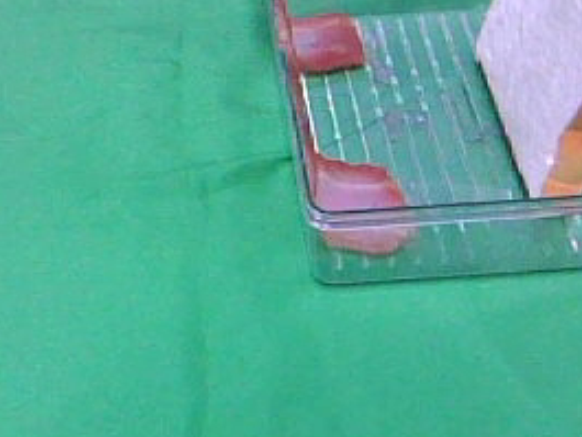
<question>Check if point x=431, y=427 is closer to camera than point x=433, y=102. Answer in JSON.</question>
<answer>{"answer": true}</answer>
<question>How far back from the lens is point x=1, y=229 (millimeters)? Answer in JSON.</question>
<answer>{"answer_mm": 463}</answer>
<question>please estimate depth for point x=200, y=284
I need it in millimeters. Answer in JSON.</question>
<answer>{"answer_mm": 448}</answer>
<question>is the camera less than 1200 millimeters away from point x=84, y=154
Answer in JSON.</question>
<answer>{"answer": true}</answer>
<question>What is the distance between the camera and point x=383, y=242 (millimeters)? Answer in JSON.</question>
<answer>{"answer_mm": 433}</answer>
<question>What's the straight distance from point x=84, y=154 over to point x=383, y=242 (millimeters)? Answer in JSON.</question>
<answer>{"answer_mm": 151}</answer>
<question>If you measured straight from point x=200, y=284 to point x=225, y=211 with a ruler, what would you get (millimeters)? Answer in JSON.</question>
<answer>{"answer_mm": 41}</answer>
